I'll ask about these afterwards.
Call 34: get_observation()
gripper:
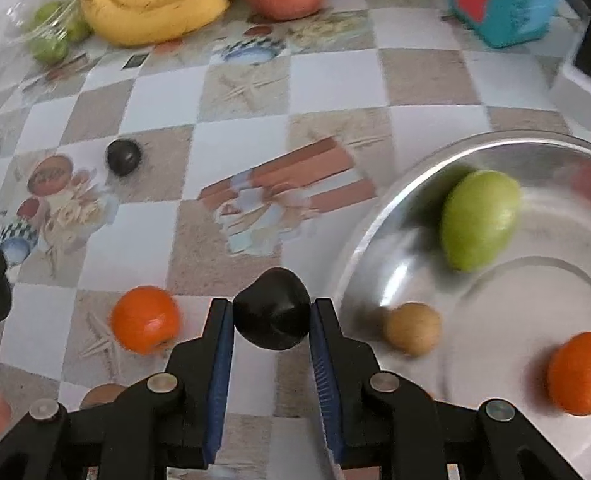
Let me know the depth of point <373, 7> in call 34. about 28.5 cm
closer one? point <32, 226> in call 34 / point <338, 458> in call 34 point <338, 458> in call 34
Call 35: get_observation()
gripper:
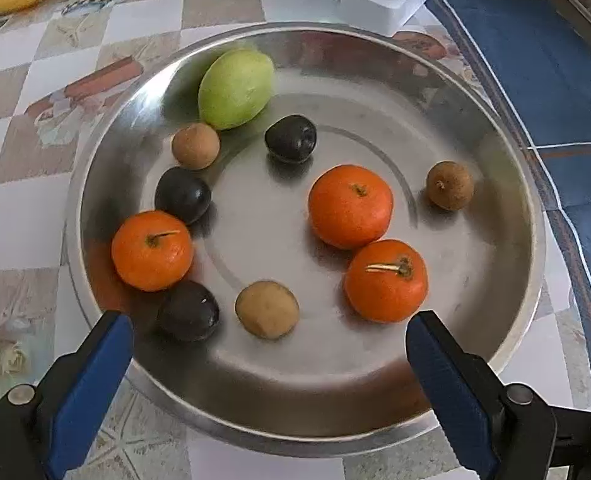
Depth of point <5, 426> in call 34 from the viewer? about 18.2 cm
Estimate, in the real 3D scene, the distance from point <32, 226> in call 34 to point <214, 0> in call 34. about 24.1 cm
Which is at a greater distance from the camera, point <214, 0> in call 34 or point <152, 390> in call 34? point <214, 0> in call 34
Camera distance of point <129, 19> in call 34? about 29.1 cm
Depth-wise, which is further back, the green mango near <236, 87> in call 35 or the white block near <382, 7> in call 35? the white block
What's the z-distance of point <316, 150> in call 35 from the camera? about 21.5 cm
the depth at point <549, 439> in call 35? about 5.7 cm
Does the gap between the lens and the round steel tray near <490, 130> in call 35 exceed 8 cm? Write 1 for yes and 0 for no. 1
